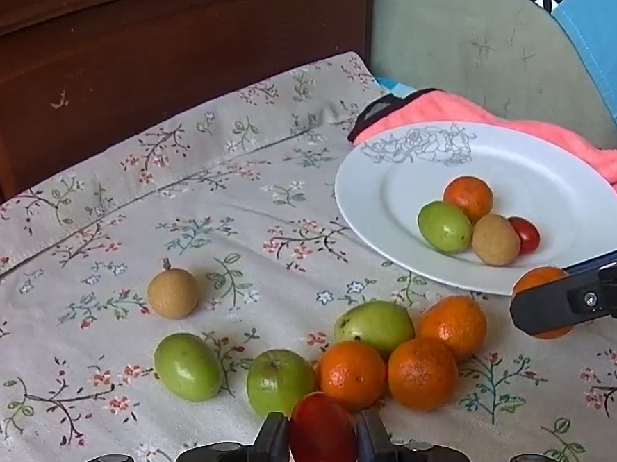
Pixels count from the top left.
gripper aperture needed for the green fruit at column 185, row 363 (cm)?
3
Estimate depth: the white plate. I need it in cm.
37
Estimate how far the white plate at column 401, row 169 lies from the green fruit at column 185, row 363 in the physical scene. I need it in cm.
22
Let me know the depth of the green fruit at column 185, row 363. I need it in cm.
22
